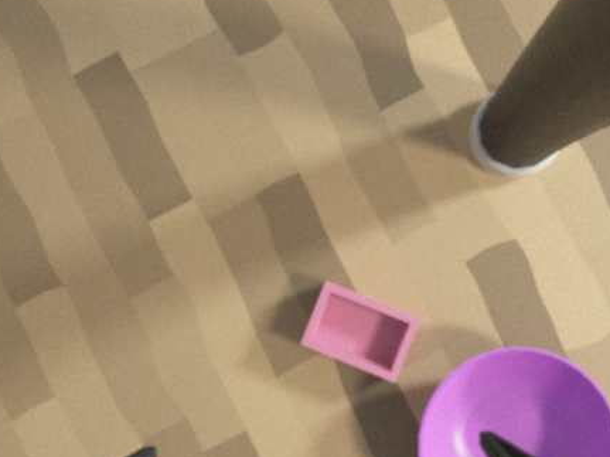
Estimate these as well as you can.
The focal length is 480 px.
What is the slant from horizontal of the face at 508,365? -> around 49 degrees
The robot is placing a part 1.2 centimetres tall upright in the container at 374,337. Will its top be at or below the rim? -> yes
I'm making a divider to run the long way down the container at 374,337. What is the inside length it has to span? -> around 8.2 centimetres
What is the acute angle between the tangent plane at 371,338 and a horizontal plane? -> around 0 degrees
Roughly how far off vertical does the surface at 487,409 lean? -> around 90 degrees
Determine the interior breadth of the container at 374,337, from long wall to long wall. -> around 5.0 centimetres
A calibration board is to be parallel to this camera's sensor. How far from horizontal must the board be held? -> around 10 degrees
